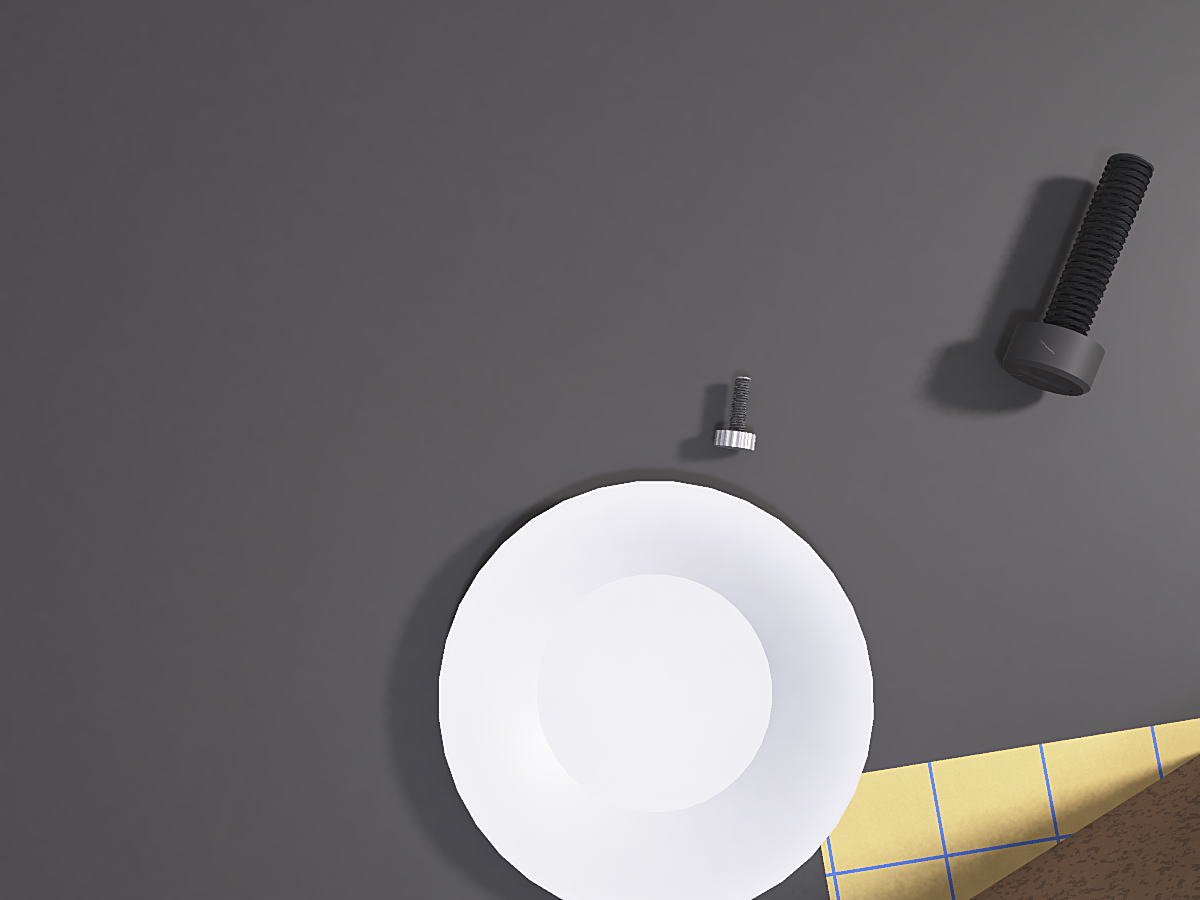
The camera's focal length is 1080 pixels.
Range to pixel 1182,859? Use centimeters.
33.1 centimetres
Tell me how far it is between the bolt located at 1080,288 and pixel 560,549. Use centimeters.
20.2 centimetres
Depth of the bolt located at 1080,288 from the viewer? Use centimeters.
37.3 centimetres
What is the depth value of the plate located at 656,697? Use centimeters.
38.2 centimetres
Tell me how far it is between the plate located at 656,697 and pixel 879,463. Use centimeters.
11.7 centimetres
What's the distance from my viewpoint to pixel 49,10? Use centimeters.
40.4 centimetres
